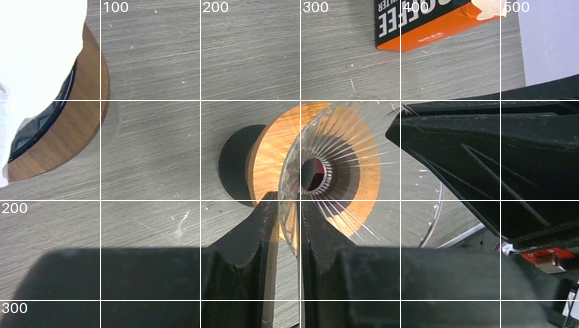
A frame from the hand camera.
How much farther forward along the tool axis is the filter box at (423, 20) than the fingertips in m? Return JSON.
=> {"value_m": 0.245}
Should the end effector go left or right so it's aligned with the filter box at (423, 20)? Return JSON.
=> {"value": "right"}
